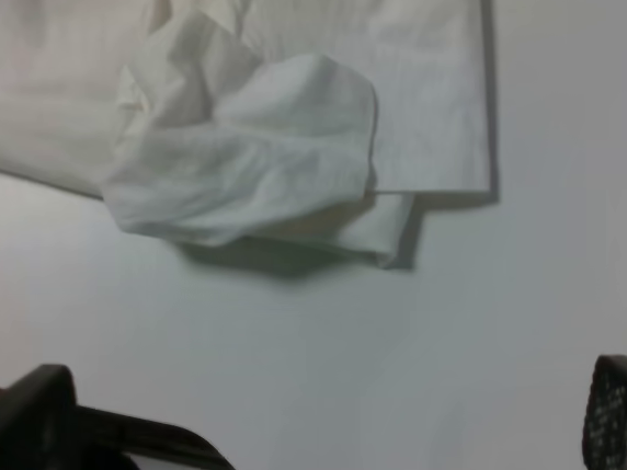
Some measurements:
Give me the range from the camera to point 398,417. Reply in plain English. -> Point 398,417 is at a depth of 36.1 centimeters.
I'd like the distance from the camera to point 419,314. Reply in plain English. -> From the lens, point 419,314 is about 36.8 centimeters away.
What distance is there between point 283,298 and point 390,175? Reply in plain English. -> The straight-line distance between point 283,298 and point 390,175 is 9.2 centimeters.
